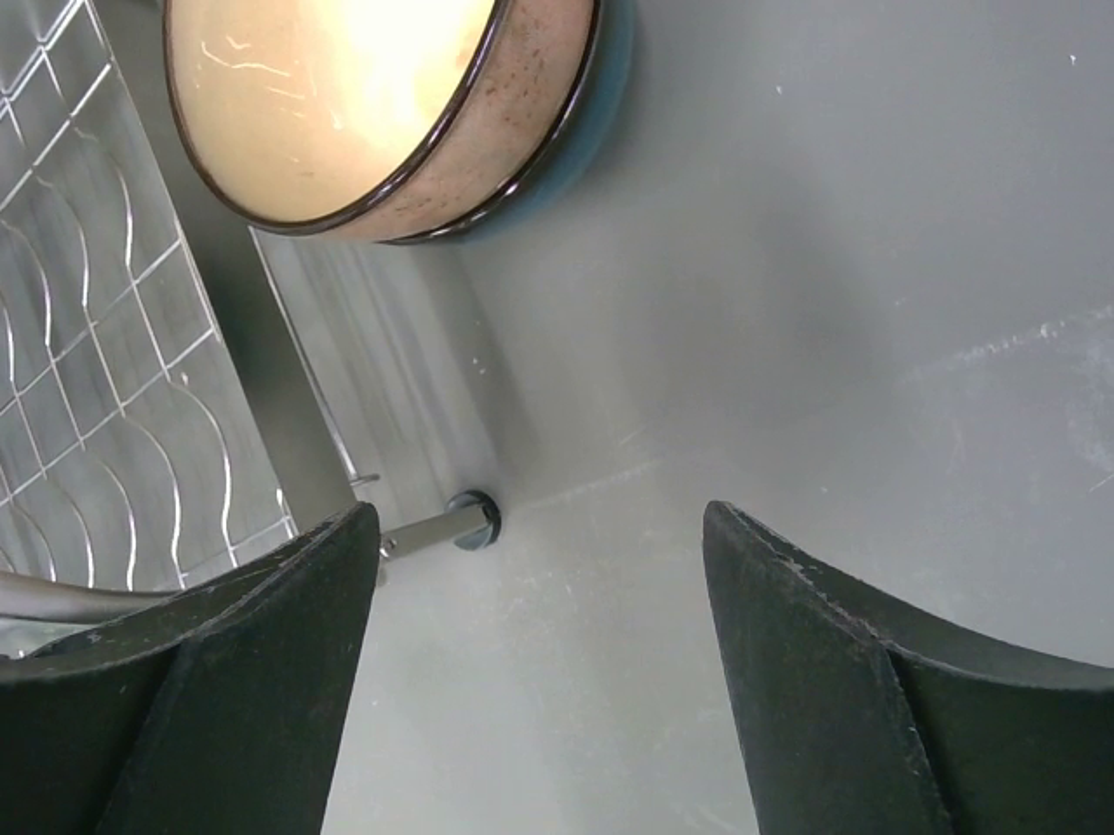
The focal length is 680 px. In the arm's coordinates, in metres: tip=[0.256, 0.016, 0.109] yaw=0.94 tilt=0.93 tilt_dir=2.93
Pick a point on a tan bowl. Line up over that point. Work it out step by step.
Tan bowl: at (505, 105)
Going straight down, the gripper lands at: (677, 470)
Gap right in the picture ≈ -0.008 m
Gap up in the picture ≈ 0.089 m
Picture right, in the arm's axes = (cos(yaw), sin(yaw)) = (cos(0.94), sin(0.94)) = (0.590, 0.808)
Picture up, in the arm's axes = (-sin(yaw), cos(yaw)) = (-0.808, 0.590)
Move = gap right × picture right + gap up × picture up = -0.008 × (0.590, 0.808) + 0.089 × (-0.808, 0.590) = (-0.077, 0.046) m
New position = tip + move = (0.256, 0.016) + (-0.077, 0.046) = (0.179, 0.062) m
Length of the move = √((-0.077)² + 0.046²) = 0.090 m
Lined up already (within 0.02 m)? 0.090 ≥ 0.02, so no
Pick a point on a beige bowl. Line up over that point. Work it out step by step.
Beige bowl: at (326, 120)
Going straight down, the gripper lands at: (677, 470)
Gap right in the picture ≈ -0.088 m
Gap up in the picture ≈ 0.108 m
Picture right, in the arm's axes = (cos(yaw), sin(yaw)) = (cos(0.94), sin(0.94)) = (0.590, 0.808)
Picture up, in the arm's axes = (-sin(yaw), cos(yaw)) = (-0.808, 0.590)
Move = gap right × picture right + gap up × picture up = -0.088 × (0.590, 0.808) + 0.108 × (-0.808, 0.590) = (-0.139, -0.007) m
New position = tip + move = (0.256, 0.016) + (-0.139, -0.007) = (0.117, 0.009) m
Length of the move = √((-0.139)² + (-0.007)²) = 0.139 m
Lined up already (within 0.02 m)? 0.139 ≥ 0.02, so no
